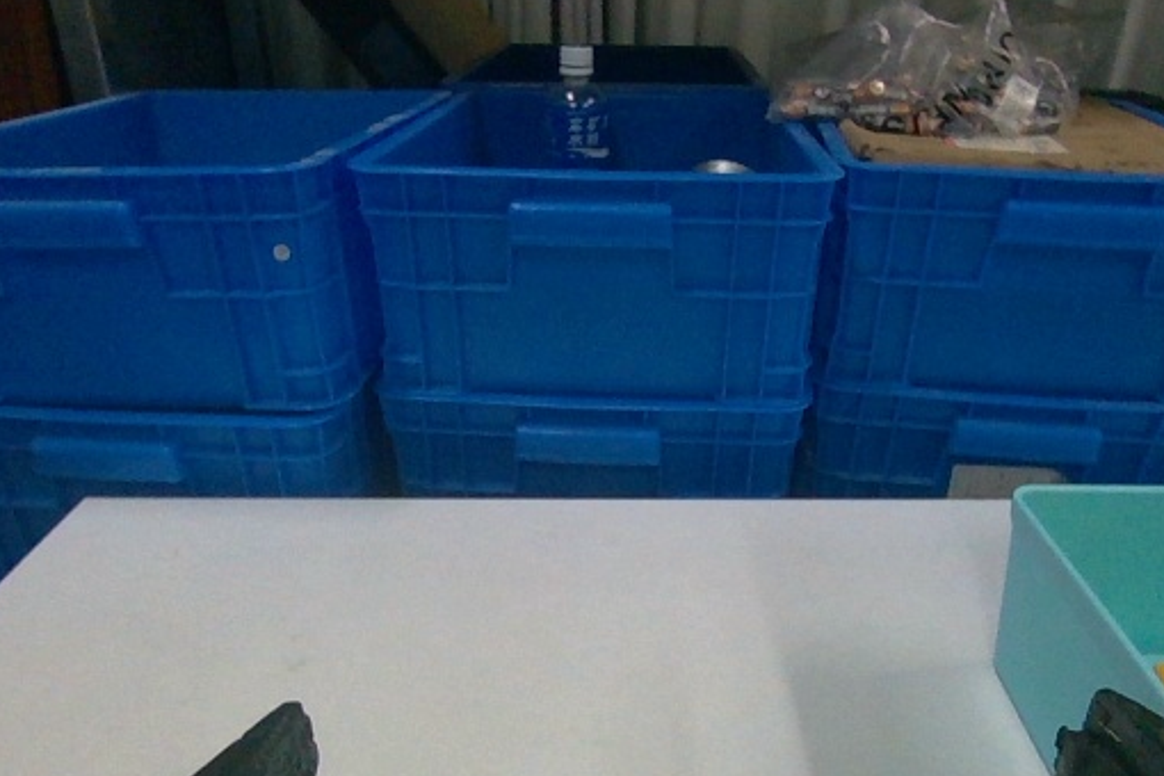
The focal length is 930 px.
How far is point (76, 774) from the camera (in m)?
0.42
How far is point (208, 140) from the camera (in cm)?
89.1
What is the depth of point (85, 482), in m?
0.65
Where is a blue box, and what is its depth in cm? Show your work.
Pixel: (640, 279)
Edge pixels: (375, 246), (818, 246)
Size in the image = 818 − 375 = 443 px
True size ≈ 29.0 cm
Depth = focal length × true size / size in the image = 930 × 29.0 / 443 = 60.9 cm
